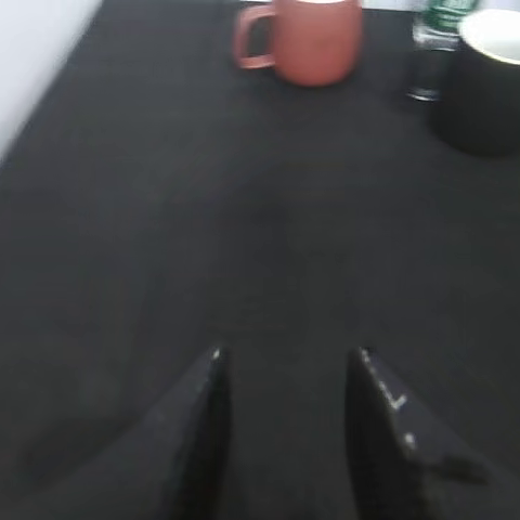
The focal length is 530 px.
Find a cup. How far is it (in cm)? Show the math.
Position in the image: (314, 33)
Opposite edges: (234, 43), (359, 43)
Size in the image = 359 − 234 = 125 px
Real size ≈ 11.4 cm
Depth = focal length × real size ÷ size in the image = 530 × 11.4 ÷ 125 = 48.3 cm
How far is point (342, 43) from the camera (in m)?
0.48
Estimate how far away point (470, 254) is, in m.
0.37
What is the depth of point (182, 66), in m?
0.52
